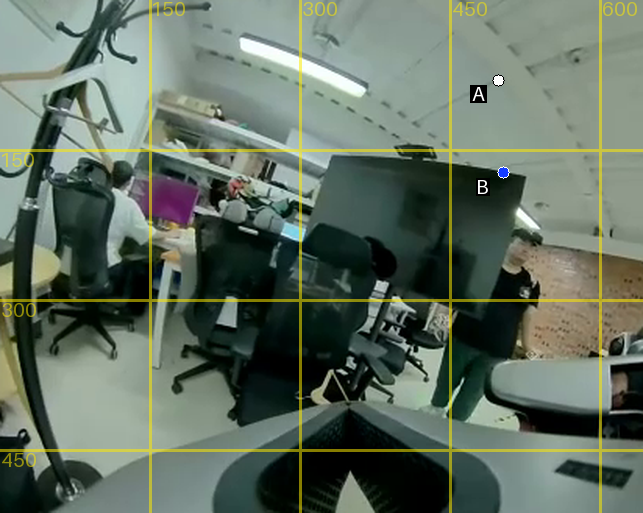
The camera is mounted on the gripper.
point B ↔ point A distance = 1421 millimetres
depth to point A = 1453 millimetres
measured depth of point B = 911 millimetres
